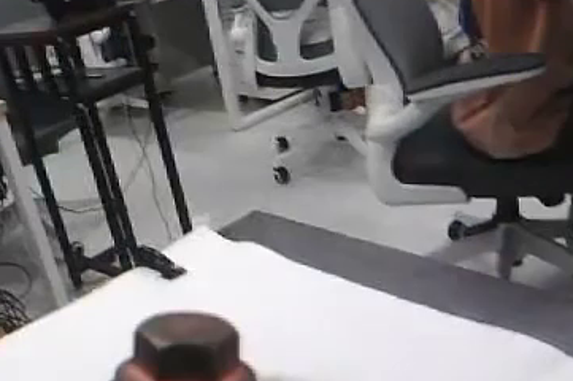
If this photo were cropped to just its left half, would most of the coppery bolt located at (x=178, y=346) survive the crop?
Yes.

Of the two sideways gaps around the coppery bolt located at (x=178, y=346), is the gap to the left border the smaller one?
Yes.

